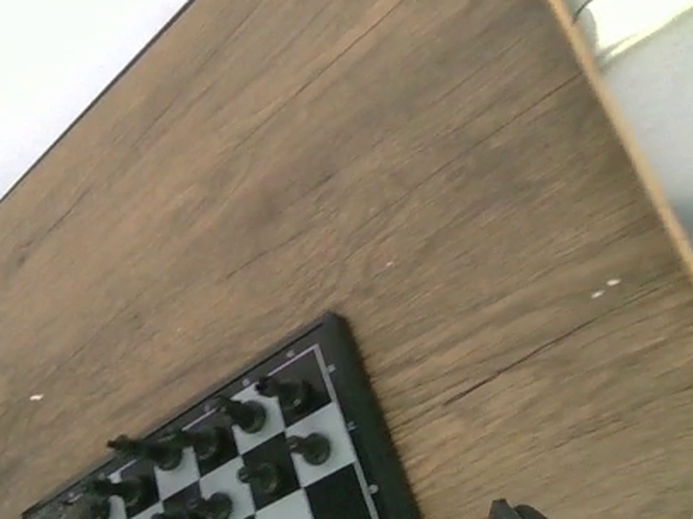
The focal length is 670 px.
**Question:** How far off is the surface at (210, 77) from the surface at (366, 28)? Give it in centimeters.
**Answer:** 13.7 cm

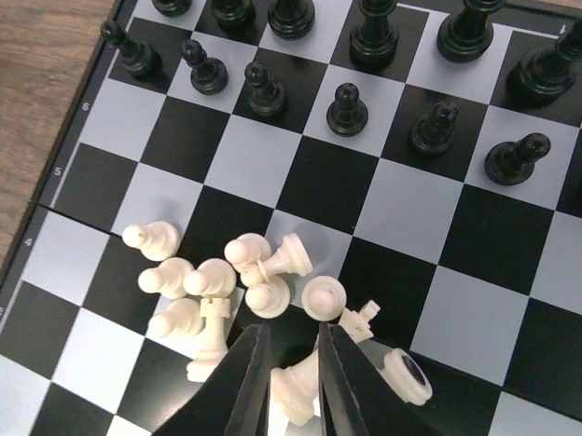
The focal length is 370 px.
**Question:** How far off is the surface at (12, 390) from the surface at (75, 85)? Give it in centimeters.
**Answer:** 14.5 cm

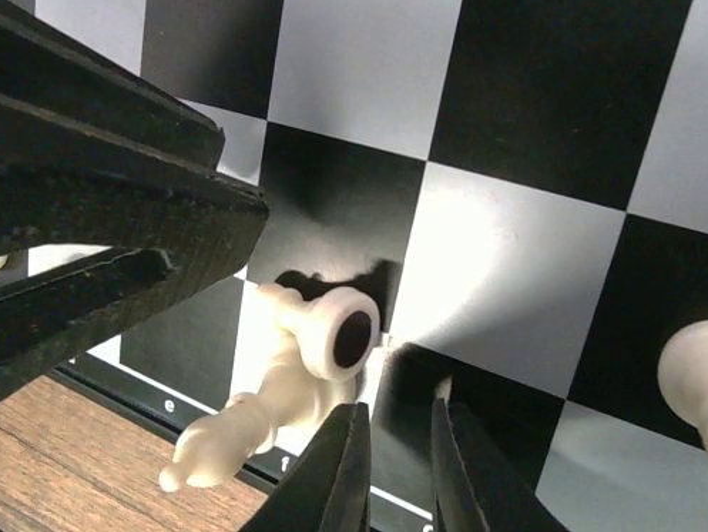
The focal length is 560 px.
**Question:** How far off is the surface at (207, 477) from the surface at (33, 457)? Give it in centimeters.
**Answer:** 14.1 cm

